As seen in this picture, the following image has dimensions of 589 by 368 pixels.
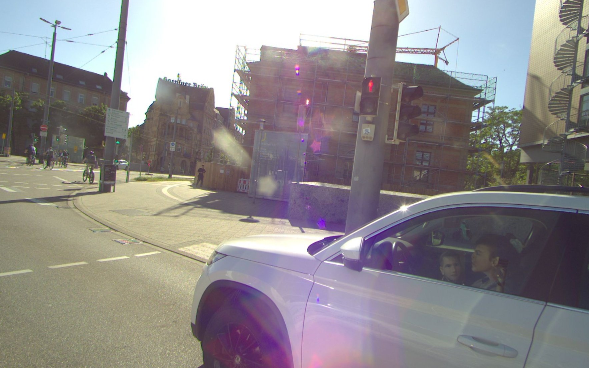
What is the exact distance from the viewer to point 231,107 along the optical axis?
93.1 feet

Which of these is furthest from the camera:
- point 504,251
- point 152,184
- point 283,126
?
point 283,126

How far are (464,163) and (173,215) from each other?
85.9ft

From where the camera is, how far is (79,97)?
73.3 metres

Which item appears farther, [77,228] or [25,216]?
[25,216]

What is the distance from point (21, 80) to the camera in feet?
217

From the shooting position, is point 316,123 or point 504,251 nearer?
point 504,251

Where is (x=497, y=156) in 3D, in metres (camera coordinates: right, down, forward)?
(34.22, -4.40, 54.31)

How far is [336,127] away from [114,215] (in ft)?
70.1

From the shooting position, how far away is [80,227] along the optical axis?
7903mm

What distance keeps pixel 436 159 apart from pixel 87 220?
2707 cm

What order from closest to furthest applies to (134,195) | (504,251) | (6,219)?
(504,251)
(6,219)
(134,195)

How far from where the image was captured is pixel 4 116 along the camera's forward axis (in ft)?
190

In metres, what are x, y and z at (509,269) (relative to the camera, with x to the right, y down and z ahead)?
(1.77, 0.68, 2.63)

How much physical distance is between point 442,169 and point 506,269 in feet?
90.1

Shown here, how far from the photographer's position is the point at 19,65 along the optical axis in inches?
2638

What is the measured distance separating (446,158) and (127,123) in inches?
981

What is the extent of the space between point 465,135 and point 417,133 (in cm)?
2762

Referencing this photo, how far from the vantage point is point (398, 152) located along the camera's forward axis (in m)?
29.1

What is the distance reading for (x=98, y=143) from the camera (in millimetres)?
68491

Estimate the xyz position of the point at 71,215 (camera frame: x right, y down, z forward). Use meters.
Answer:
(-6.16, 0.84, 9.33)

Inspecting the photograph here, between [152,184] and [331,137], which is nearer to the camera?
[152,184]

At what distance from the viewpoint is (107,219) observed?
30.7 feet
